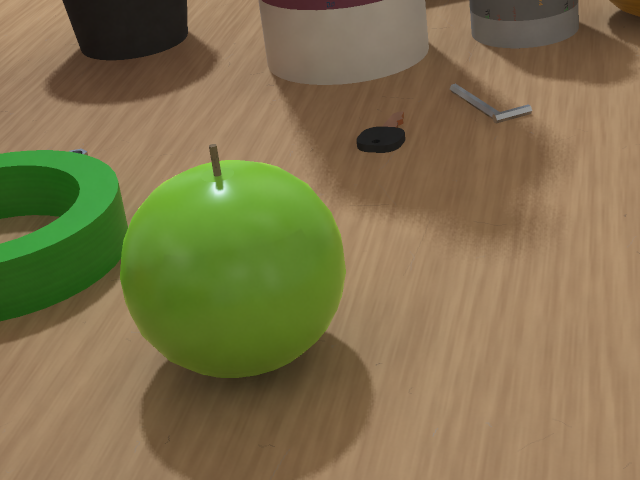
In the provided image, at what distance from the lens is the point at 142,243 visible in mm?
397

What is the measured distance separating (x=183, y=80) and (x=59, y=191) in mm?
160

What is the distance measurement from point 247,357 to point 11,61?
1.347 ft

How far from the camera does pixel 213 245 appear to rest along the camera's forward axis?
385mm

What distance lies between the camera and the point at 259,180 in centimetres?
40.2

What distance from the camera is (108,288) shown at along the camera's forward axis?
49.0 cm

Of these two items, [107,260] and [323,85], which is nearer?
[107,260]

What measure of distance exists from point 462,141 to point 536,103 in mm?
52

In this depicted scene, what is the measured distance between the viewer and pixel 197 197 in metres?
0.396

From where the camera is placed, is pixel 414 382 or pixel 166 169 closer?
pixel 414 382

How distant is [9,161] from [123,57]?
19.0 cm

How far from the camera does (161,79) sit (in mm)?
691

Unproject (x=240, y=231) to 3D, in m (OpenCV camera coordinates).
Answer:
(-0.024, -0.003, 0.387)

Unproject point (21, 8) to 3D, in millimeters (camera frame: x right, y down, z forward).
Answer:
(-198, -154, 844)

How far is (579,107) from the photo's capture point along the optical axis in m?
0.591

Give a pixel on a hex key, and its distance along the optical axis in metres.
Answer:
(488,108), 0.592 metres

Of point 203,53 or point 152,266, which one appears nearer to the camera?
point 152,266

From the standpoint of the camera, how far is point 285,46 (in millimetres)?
656
